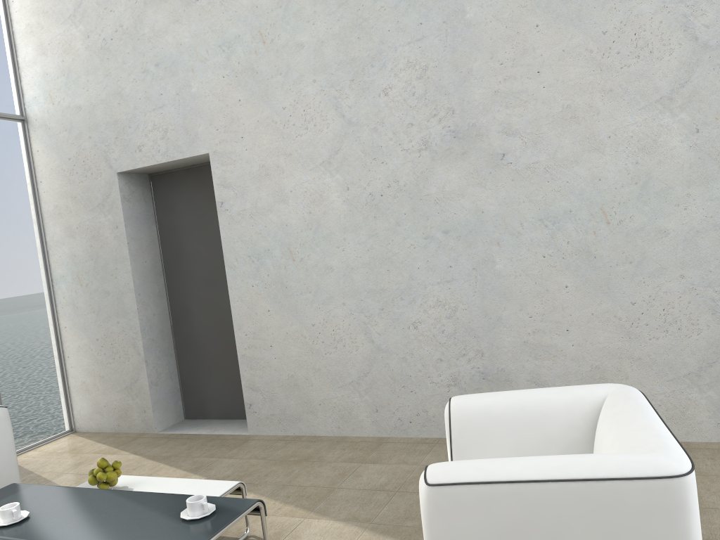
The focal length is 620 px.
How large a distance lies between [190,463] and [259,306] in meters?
1.15

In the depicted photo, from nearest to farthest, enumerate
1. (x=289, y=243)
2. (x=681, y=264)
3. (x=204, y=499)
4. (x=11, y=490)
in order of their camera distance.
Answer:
(x=204, y=499), (x=11, y=490), (x=681, y=264), (x=289, y=243)

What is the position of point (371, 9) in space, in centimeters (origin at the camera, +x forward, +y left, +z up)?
(393, -7, 164)

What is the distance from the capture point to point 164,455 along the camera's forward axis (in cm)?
440

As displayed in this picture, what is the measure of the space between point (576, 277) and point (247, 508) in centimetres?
225

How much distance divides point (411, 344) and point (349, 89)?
1701 mm

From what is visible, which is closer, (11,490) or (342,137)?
(11,490)

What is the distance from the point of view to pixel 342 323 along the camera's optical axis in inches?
167

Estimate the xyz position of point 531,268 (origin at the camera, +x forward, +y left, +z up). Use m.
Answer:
(3.70, -1.01, 0.01)

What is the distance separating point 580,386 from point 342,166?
234 centimetres

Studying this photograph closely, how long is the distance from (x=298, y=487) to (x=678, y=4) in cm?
330

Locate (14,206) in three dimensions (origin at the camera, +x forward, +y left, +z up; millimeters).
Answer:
(5101, 2827, 521)

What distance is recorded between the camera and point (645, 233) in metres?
3.43

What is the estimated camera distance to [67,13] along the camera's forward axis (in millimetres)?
4941

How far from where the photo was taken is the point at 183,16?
4.50 m

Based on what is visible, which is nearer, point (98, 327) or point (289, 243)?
point (289, 243)

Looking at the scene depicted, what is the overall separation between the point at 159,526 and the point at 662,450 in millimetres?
1744

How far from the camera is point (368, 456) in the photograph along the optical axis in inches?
152

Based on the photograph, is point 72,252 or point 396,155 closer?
point 396,155

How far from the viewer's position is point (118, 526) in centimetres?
235

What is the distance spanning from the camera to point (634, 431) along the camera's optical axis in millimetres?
1790

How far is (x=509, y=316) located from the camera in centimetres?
378

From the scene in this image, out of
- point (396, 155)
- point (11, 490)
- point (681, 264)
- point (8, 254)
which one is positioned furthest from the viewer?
point (8, 254)
